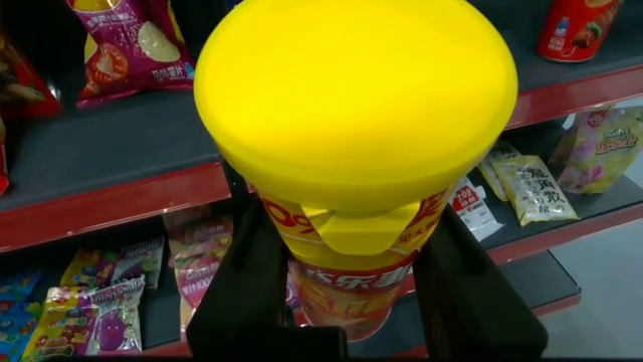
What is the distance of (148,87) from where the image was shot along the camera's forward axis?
427 millimetres

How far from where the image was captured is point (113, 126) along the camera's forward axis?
39.1 cm

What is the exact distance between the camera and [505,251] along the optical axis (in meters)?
0.709

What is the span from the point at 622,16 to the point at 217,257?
783 mm

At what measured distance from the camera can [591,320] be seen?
1.041 m

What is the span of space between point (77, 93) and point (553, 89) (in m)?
0.611

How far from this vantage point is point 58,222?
323 millimetres

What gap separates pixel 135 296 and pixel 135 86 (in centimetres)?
43.4

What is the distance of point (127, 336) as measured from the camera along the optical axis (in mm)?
612

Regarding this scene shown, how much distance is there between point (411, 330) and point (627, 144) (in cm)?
70.6

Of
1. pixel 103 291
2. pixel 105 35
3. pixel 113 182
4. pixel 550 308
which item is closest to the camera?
pixel 113 182

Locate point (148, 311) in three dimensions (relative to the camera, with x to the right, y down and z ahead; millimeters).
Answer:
(-347, 246, 658)

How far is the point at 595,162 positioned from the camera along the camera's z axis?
28.37 inches

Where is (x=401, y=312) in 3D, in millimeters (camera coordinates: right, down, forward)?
(249, 379, 1005)

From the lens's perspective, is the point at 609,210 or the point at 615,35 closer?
the point at 615,35

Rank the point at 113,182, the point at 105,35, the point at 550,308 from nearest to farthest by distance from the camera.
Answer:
the point at 113,182, the point at 105,35, the point at 550,308

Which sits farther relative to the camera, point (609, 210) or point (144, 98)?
point (609, 210)

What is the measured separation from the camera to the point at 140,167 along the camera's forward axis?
32.8cm

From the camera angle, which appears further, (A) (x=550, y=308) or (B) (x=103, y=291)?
(A) (x=550, y=308)

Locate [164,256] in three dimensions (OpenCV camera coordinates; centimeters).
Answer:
(-35.3, 15.3, 73.8)

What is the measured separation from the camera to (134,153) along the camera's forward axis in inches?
13.71

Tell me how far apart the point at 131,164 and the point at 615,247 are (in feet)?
5.116

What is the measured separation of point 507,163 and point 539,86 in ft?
1.670
